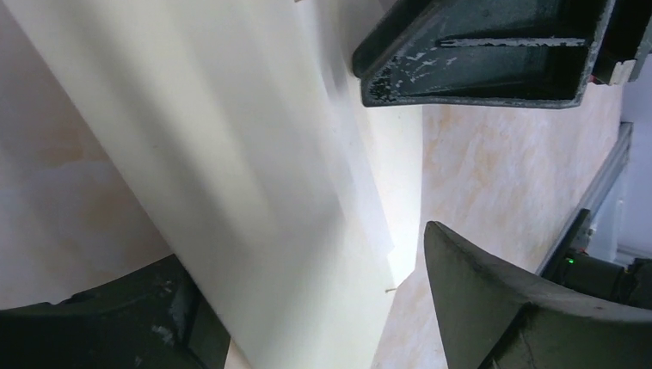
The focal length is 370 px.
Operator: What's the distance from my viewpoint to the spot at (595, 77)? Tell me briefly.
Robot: Estimated at 5.3 in.
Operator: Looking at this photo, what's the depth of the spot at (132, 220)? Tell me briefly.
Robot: The spot at (132, 220) sits about 4.9 in away.
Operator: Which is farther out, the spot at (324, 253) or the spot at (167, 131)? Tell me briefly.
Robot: Probably the spot at (324, 253).
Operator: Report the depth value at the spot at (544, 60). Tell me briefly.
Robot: It's roughly 5.5 in from the lens.
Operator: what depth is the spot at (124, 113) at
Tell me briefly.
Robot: That's 4.4 in.
